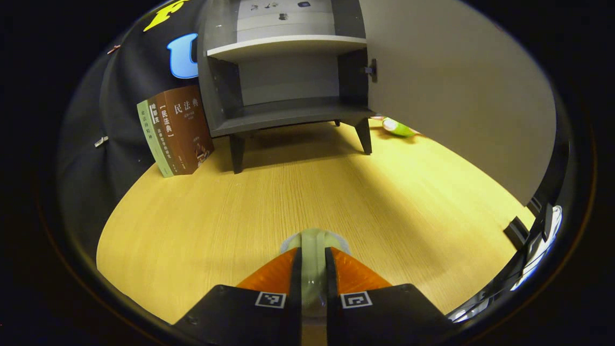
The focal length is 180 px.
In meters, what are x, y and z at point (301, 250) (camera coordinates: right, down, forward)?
(-0.006, 0.075, 0.133)

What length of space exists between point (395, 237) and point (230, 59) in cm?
56.3

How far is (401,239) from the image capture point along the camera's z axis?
0.212 metres

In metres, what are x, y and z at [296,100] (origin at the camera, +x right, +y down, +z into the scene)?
(-0.037, -0.266, 0.510)

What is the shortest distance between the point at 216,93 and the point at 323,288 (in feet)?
1.388

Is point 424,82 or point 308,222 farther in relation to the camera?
point 308,222

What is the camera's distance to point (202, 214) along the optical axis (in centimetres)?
28.7

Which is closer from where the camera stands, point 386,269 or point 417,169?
point 386,269

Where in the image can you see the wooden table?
[271,199]

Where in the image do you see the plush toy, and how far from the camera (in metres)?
[397,127], 0.472 metres

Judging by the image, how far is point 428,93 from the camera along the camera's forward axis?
0.556ft

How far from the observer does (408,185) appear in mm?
311

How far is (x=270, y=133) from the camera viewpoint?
2.015ft

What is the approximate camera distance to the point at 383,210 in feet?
0.880

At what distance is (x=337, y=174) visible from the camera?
366mm

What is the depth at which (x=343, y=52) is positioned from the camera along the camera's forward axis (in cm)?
37.8

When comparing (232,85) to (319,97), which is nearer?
(232,85)

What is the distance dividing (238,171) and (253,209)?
0.484 ft

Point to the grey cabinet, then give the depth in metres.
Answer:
(287, 114), 0.347 metres

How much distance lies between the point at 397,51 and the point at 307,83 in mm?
394
